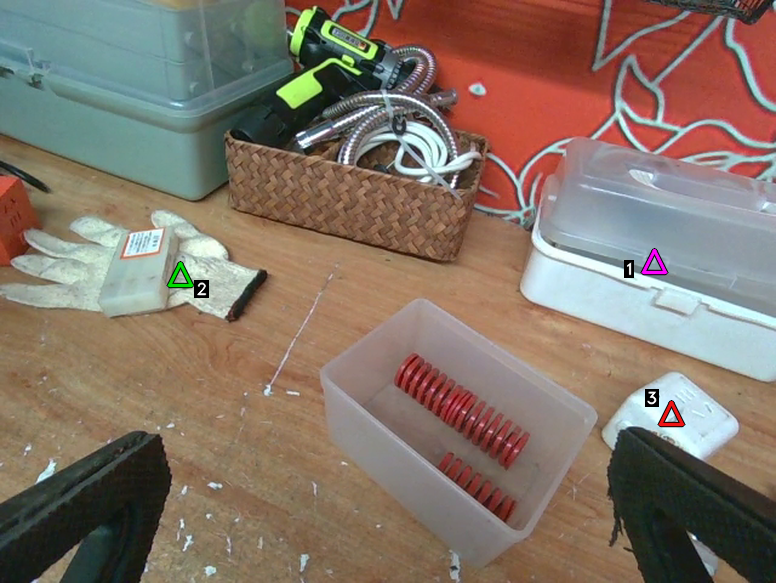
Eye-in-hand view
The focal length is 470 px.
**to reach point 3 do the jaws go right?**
Yep

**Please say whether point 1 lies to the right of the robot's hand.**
Yep

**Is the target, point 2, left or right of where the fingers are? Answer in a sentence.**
I'm going with left.

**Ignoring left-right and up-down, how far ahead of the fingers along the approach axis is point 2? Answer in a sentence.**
Point 2 is 30.7 centimetres ahead.

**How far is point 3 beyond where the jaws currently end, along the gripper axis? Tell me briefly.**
About 18.0 centimetres, forward only.

